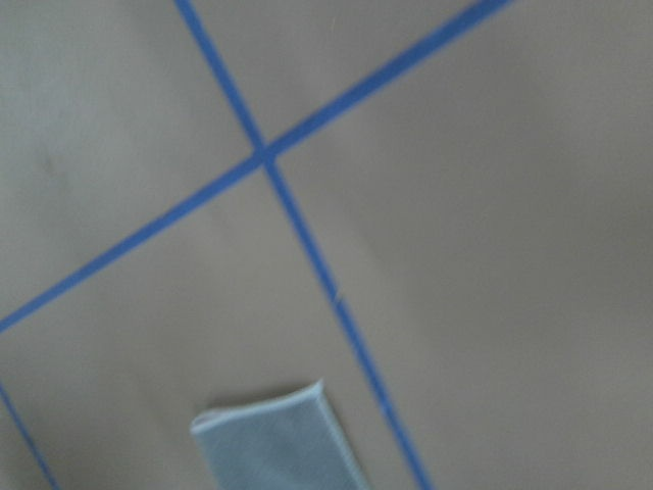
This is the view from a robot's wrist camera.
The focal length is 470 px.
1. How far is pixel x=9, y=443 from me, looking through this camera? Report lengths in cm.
49.5 cm
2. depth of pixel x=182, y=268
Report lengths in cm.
35.8 cm
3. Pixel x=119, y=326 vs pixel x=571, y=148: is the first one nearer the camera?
no
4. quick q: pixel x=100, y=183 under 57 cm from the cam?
yes
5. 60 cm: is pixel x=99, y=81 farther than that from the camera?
no
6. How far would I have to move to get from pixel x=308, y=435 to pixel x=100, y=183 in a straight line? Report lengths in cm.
25.1 cm
